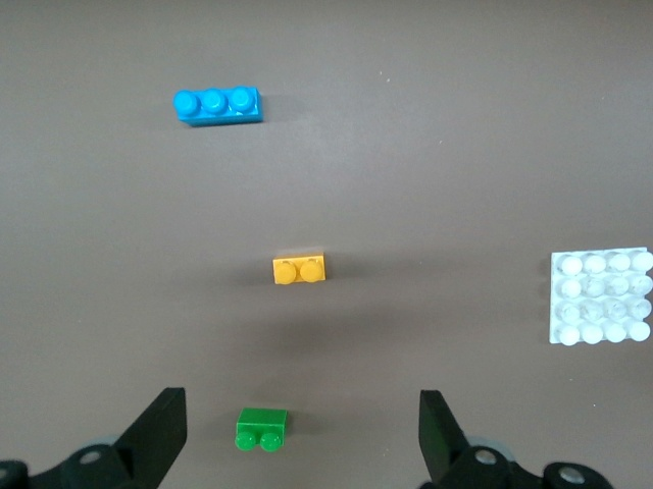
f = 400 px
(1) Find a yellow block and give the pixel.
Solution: (299, 270)
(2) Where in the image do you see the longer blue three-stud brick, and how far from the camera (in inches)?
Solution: (216, 105), 17 inches
